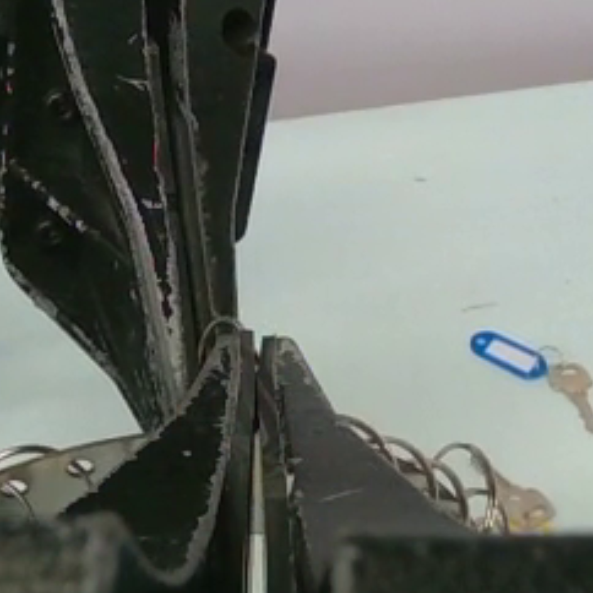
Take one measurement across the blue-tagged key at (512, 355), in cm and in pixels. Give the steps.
True span ≈ 4.8 cm
Edges: (472, 335), (544, 372)
Span in the image = sqrt((544 - 472)^2 + (372 - 335)^2) = 81 px
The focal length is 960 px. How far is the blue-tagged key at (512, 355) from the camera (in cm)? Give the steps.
Depth = focal length * true span / span in the image = 960 * 4.8 / 81 = 56.9 cm
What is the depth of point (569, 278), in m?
0.637
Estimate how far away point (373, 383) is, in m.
0.568
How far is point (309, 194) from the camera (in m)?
0.710
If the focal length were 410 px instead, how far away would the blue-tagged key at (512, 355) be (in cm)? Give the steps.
Depth = focal length * true span / span in the image = 410 * 4.8 / 81 = 24.3 cm
